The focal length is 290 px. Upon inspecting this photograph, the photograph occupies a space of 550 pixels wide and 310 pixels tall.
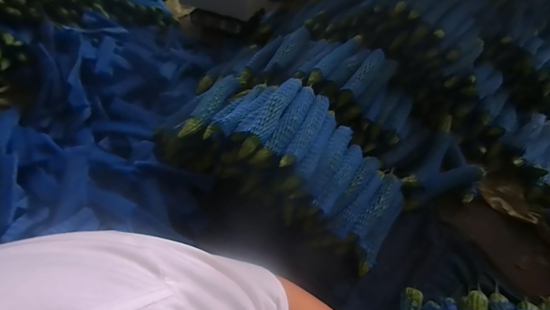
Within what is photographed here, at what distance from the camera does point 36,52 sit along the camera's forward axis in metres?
1.024

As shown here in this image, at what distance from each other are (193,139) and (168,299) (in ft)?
2.361

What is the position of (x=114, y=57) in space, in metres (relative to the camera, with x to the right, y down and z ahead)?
(-0.584, -0.354, 1.048)

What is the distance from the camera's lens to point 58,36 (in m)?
1.026

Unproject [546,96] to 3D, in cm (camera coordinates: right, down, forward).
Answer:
(99.6, -21.5, 106.0)

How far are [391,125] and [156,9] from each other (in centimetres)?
124.7

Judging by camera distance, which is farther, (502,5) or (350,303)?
(502,5)

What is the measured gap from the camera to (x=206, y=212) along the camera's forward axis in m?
0.844

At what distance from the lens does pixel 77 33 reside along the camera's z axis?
1.028 metres

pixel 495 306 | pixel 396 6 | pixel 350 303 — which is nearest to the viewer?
pixel 495 306

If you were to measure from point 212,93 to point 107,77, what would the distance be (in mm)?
420

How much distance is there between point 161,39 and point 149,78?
347 millimetres

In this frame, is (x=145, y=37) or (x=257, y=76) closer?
(x=257, y=76)

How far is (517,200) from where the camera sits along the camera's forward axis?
961mm

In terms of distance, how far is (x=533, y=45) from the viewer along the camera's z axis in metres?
1.073

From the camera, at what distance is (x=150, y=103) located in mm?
999

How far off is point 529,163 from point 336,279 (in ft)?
2.536

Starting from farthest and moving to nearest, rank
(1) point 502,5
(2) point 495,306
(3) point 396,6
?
(1) point 502,5
(3) point 396,6
(2) point 495,306

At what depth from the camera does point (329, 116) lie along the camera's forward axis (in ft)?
2.738

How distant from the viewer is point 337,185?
0.739 meters

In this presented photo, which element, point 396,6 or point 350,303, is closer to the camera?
point 350,303

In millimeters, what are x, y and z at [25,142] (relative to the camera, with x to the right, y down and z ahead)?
(-785, -38, 906)

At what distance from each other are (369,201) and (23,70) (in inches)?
49.64
